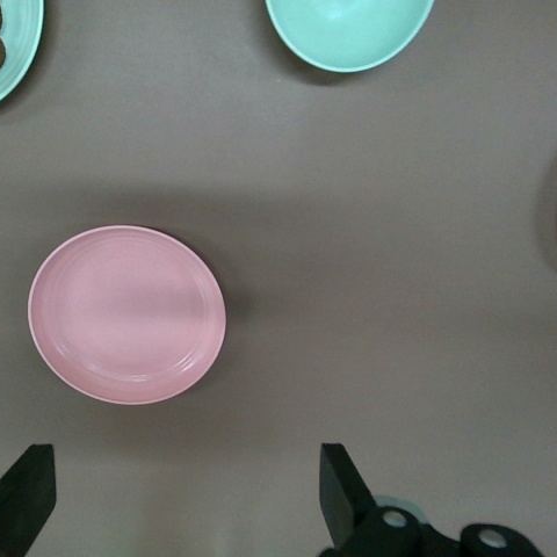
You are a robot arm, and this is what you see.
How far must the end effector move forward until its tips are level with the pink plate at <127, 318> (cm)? 31.8 centimeters
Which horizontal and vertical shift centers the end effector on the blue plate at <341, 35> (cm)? right: 11.6 centimeters; up: 25.4 centimeters
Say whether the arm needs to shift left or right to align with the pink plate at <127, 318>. left
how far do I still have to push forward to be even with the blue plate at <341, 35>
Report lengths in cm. 24.0 centimeters
